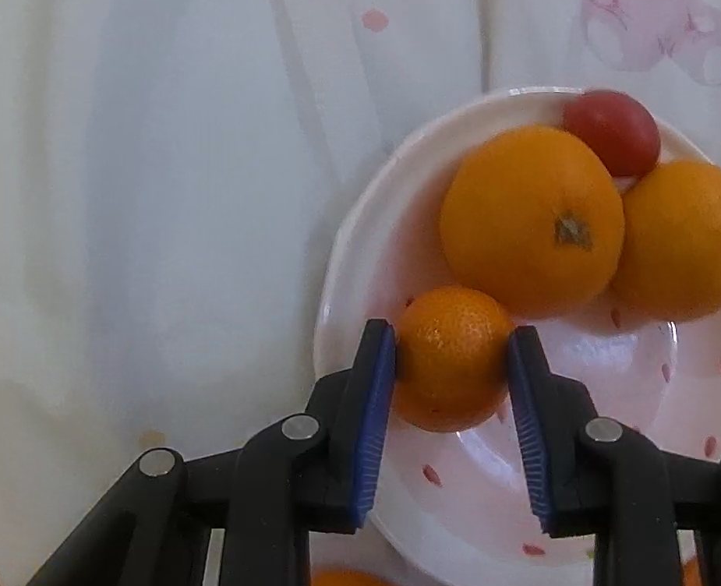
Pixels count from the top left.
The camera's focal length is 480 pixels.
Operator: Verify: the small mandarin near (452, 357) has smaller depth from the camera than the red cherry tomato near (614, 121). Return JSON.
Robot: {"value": true}
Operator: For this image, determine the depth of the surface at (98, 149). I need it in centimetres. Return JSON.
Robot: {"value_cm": 13.6}
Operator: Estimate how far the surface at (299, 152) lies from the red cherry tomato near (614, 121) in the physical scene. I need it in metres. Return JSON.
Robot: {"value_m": 0.110}
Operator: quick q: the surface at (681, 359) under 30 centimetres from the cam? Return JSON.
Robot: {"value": true}
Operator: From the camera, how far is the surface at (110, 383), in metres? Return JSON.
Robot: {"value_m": 0.136}
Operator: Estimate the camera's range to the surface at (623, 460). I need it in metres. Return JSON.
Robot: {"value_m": 0.067}
